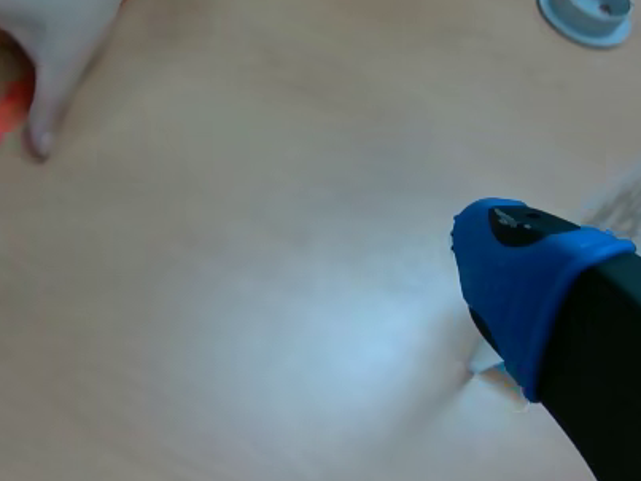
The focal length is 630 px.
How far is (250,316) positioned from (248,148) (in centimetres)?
11.0

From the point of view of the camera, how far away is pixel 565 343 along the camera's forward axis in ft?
0.31

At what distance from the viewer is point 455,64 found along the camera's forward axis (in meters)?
0.47

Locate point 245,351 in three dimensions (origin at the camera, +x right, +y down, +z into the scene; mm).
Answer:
(-40, 58, 331)

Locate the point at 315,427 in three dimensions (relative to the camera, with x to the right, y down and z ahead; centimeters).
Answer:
(-0.3, 9.5, 32.2)

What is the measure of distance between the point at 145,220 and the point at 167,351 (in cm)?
7.8

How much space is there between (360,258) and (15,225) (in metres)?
0.20

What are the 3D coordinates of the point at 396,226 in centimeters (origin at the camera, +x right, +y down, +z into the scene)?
(4.6, -0.9, 38.8)

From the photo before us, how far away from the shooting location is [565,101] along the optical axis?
47.4 cm

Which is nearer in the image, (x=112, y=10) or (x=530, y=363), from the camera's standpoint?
(x=530, y=363)

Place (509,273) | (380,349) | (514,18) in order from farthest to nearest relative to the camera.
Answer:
(514,18), (380,349), (509,273)

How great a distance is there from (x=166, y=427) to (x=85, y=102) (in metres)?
0.20

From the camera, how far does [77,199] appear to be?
34.5 cm

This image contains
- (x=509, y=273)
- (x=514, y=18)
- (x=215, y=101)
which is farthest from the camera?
(x=514, y=18)

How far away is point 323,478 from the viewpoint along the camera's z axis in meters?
0.31

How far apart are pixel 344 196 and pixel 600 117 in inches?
8.63

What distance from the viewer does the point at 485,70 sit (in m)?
0.47

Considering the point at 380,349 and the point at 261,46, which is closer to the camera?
the point at 380,349

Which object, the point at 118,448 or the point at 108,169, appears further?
the point at 108,169

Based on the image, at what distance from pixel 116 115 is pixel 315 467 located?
23.6 cm

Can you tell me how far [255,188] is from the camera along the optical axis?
37.7 centimetres

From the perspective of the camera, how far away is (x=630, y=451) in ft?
0.27

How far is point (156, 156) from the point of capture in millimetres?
370
